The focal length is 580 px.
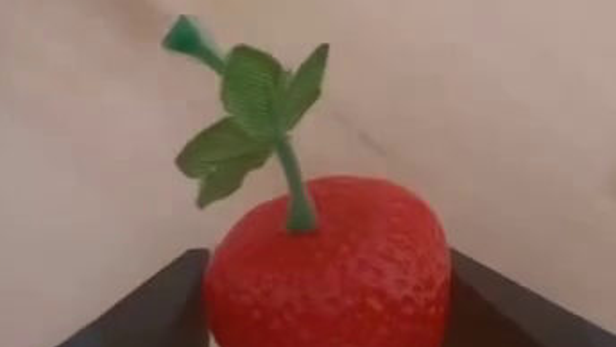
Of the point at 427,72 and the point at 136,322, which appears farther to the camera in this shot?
the point at 427,72

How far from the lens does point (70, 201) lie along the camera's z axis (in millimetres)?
146

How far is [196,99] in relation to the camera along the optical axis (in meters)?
0.146

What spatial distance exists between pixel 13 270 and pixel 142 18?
0.074 meters

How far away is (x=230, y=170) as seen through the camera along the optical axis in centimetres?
11.1

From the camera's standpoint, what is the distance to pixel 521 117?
5.75 inches

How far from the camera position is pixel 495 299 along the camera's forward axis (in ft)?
0.276

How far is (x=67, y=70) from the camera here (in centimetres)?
14.7

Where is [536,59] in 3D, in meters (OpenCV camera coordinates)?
(0.056, -0.028, 0.146)

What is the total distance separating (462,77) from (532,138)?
0.074ft

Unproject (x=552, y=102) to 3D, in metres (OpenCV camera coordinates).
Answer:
(0.060, -0.017, 0.146)

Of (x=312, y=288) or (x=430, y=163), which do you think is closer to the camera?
(x=312, y=288)

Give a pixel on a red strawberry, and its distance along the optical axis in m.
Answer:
[325,287], 0.083 m

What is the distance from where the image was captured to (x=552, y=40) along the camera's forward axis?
147mm

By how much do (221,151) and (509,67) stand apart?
79 millimetres

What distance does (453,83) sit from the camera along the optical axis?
14.6cm

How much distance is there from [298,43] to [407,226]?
7.1cm

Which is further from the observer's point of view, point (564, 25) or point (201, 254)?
point (564, 25)
